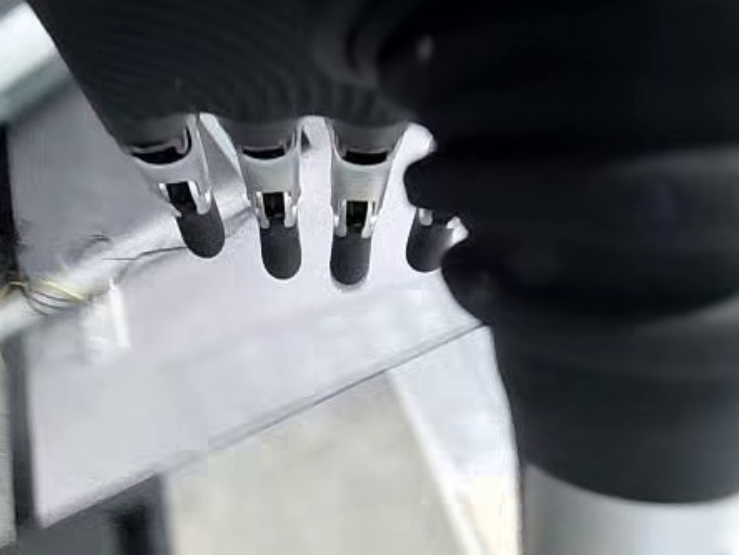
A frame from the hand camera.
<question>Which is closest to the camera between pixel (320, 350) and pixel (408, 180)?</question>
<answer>Pixel (408, 180)</answer>
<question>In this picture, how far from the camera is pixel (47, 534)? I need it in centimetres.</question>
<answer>31.3 centimetres</answer>
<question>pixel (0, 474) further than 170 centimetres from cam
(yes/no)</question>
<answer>No</answer>
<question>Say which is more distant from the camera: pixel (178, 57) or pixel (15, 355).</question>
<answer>Pixel (15, 355)</answer>
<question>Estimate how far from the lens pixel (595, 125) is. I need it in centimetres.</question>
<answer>5.2 centimetres</answer>
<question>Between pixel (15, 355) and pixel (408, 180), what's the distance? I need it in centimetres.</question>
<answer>113.0 centimetres</answer>
